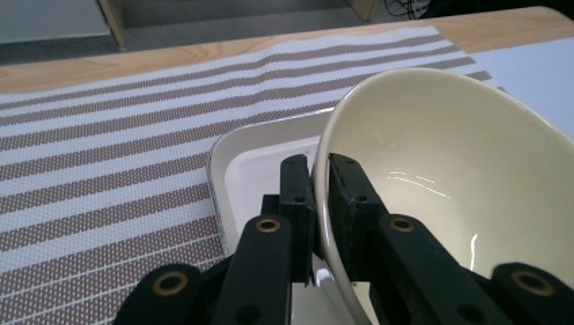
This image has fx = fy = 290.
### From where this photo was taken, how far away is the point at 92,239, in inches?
6.2 in

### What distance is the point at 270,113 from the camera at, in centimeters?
22.0 cm

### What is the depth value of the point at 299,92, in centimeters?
23.6 cm

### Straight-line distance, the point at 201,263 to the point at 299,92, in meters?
0.147 m

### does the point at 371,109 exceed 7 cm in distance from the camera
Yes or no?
Yes

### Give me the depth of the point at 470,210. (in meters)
0.140 m

